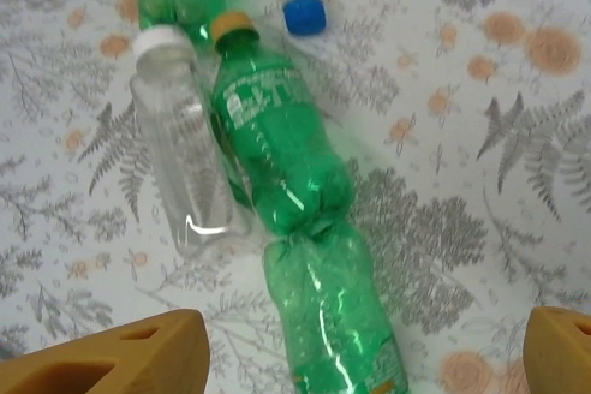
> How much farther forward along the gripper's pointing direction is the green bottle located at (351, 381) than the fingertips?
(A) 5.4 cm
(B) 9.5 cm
(B)
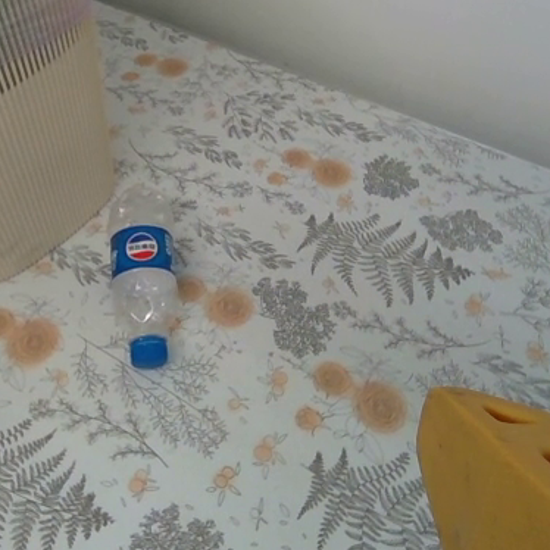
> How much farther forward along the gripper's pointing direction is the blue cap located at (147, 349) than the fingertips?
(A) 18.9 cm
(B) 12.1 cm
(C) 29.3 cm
(C)
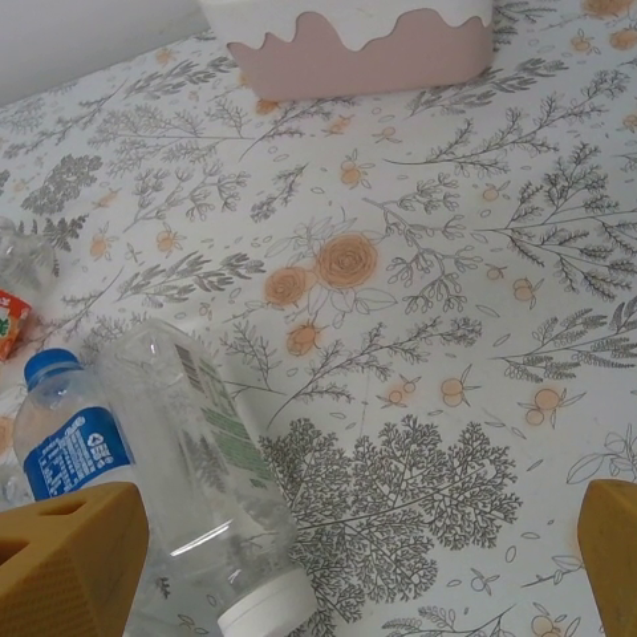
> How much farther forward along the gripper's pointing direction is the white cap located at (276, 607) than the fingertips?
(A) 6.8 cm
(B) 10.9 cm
(A)
